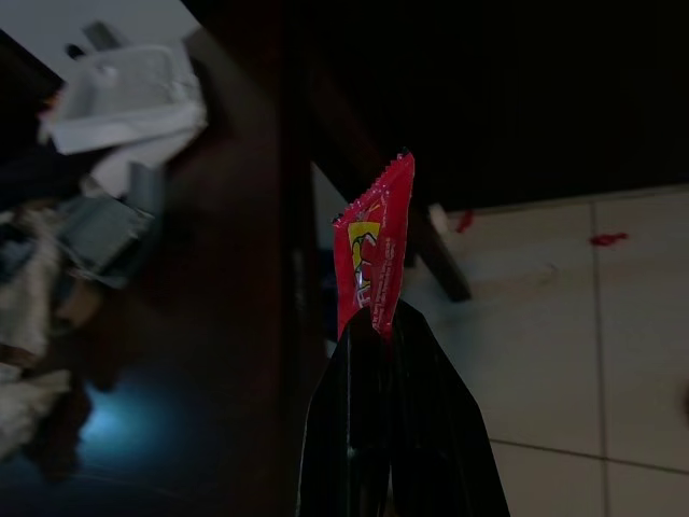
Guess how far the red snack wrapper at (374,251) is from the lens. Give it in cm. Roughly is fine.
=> 11 centimeters.
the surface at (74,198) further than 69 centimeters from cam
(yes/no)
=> No.
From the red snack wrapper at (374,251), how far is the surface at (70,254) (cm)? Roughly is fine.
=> 26 centimeters.
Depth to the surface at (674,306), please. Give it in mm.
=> 807 millimeters.
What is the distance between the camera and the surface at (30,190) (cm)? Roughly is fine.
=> 36 centimeters.
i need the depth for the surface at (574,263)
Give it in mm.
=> 931 millimeters.
